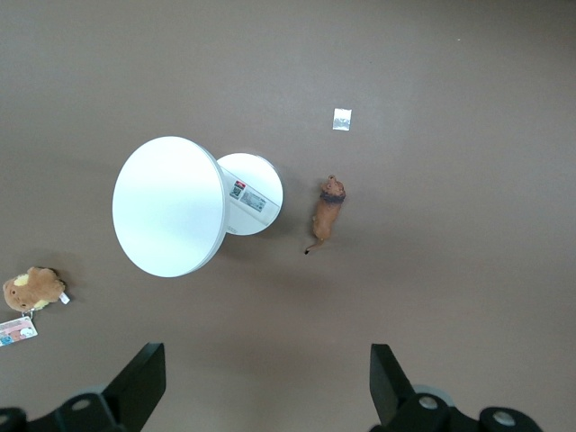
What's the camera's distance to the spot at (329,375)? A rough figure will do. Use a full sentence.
The distance between the lens and the spot at (329,375) is 58 centimetres.
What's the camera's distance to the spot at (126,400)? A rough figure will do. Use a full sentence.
The distance between the lens and the spot at (126,400) is 12 centimetres.
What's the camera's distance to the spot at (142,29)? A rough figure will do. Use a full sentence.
The distance between the lens and the spot at (142,29) is 48 centimetres.
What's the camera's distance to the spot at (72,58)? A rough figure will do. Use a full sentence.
The distance between the lens and the spot at (72,58) is 49 centimetres.
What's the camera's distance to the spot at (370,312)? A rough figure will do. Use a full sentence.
The distance between the lens and the spot at (370,312) is 56 centimetres.
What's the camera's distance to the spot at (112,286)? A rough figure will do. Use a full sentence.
The distance between the lens and the spot at (112,286) is 56 centimetres.
